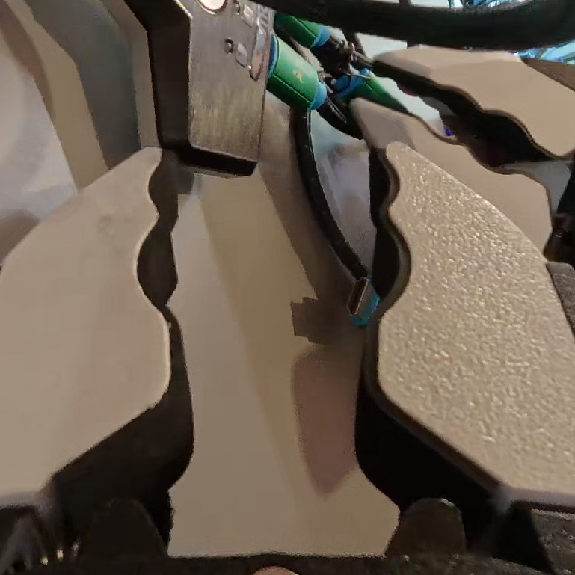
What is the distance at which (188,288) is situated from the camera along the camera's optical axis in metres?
0.176

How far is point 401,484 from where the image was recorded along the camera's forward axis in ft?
0.256

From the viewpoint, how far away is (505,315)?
0.085m

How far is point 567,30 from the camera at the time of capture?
0.073 metres

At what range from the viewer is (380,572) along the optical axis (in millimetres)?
56

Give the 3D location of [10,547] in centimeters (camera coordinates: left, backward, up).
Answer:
(2.7, -6.2, -2.4)

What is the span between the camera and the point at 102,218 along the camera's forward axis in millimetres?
101

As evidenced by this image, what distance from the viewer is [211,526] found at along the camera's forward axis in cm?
16.5

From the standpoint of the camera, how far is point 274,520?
0.622 feet

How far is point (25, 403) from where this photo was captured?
0.073m
